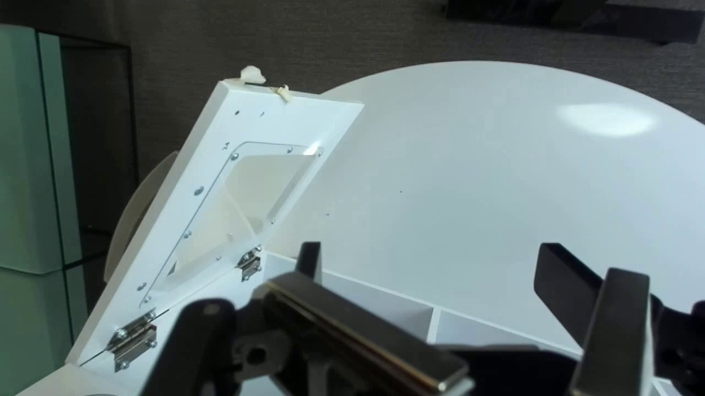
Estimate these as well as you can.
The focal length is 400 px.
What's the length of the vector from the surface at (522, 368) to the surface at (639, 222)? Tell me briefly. Looks like 19.8 inches.
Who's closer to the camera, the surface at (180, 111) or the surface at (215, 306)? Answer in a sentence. The surface at (215, 306) is closer.
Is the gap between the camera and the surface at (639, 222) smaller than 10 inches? No
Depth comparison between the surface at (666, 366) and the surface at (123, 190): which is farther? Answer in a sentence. The surface at (123, 190) lies farther out.
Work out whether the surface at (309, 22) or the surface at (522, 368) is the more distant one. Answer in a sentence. The surface at (309, 22) is more distant.
